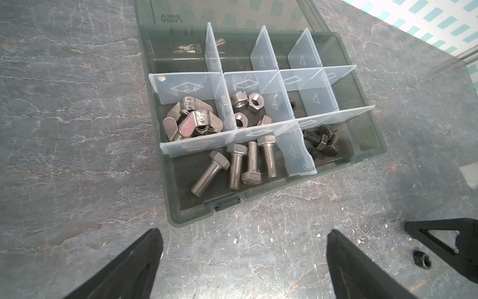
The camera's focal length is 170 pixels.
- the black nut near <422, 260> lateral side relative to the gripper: Right.
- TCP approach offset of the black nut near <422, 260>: 4 in.
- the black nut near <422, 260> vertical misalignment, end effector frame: 7 in down.
